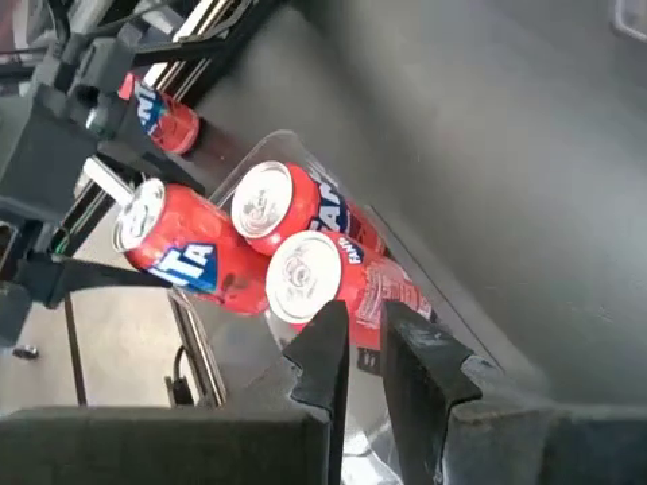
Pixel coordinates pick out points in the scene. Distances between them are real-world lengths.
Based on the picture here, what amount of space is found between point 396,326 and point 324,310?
0.057 feet

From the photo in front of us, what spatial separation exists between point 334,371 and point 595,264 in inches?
10.68

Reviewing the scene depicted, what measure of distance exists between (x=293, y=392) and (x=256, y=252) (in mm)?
252

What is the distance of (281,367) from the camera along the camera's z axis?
2.79 inches

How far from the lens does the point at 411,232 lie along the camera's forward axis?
36.5 cm

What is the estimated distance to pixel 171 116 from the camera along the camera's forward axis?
0.563m

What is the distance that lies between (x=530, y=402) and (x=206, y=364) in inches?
17.38

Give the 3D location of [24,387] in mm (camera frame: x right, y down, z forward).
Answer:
(-1670, 810, 2392)

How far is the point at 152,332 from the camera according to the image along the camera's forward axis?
53.5 centimetres

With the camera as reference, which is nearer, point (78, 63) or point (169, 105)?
point (78, 63)

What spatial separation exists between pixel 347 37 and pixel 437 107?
0.163 m

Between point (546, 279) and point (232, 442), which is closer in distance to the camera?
point (232, 442)

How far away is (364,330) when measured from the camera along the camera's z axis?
0.255m

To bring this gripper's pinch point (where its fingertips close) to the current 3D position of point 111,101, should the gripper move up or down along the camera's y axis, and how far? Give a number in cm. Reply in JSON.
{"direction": "up", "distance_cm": 10.2}

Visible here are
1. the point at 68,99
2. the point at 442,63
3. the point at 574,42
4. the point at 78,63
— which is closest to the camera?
the point at 68,99

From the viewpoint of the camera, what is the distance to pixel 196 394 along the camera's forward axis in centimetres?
45.3

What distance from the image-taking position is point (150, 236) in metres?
0.274

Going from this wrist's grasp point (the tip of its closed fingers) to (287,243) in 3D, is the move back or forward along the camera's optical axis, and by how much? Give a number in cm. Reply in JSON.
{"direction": "forward", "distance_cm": 15.6}

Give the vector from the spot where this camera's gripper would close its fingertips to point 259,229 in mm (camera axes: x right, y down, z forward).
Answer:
(-52, -28, 177)

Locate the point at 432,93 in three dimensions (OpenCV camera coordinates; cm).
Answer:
(9.7, -13.4, 39.4)

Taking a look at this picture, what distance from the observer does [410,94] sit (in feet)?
1.339

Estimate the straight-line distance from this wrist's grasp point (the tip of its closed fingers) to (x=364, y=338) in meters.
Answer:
0.159

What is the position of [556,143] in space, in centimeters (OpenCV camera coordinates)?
(16.8, -7.2, 31.7)

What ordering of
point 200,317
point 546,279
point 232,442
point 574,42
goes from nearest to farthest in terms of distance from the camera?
point 232,442 < point 546,279 < point 574,42 < point 200,317

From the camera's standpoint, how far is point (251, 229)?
0.950 ft

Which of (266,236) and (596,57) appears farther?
(596,57)

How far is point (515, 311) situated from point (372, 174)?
177 mm
